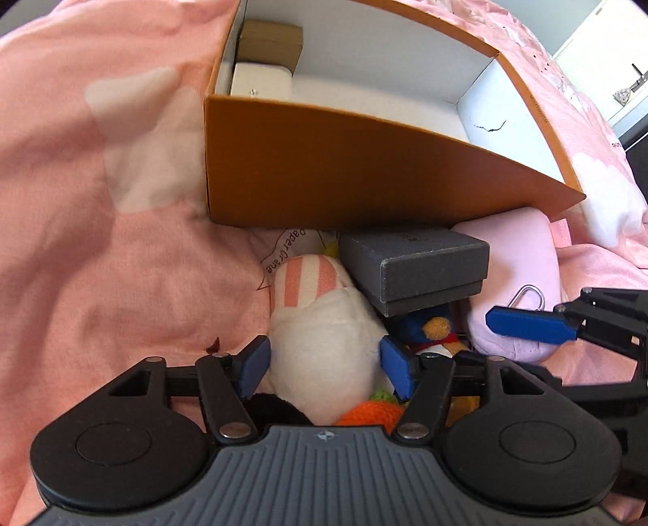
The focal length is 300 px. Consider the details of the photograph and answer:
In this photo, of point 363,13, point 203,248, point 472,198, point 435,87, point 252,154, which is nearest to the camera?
point 252,154

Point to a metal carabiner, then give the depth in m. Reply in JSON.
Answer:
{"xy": [527, 295], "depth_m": 0.174}

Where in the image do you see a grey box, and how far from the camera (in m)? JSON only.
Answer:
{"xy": [417, 271], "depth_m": 0.158}

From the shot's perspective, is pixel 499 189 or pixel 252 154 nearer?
pixel 252 154

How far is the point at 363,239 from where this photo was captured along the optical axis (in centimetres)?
18.4

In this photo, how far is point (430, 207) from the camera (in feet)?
0.652

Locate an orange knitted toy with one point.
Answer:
(371, 413)

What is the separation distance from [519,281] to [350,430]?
179 mm

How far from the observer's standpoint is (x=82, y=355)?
9.2 centimetres

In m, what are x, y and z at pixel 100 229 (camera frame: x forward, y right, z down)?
(0.120, -0.113, -0.020)

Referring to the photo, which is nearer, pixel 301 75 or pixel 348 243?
pixel 348 243

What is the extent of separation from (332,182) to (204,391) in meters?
0.127

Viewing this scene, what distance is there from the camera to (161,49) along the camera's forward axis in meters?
0.169

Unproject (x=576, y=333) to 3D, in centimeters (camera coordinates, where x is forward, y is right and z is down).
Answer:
(12.2, 13.9, 3.5)

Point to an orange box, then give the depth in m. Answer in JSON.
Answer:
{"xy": [365, 170], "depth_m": 0.154}

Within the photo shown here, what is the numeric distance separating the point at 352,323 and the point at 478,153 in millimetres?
112

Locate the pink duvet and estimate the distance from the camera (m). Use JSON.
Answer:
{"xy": [122, 202], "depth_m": 0.137}

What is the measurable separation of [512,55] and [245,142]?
470 millimetres

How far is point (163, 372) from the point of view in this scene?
8.3cm

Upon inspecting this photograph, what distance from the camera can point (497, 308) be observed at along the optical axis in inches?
6.60

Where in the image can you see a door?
(608, 61)

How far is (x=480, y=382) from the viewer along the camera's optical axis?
8.3cm

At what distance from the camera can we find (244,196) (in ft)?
0.557
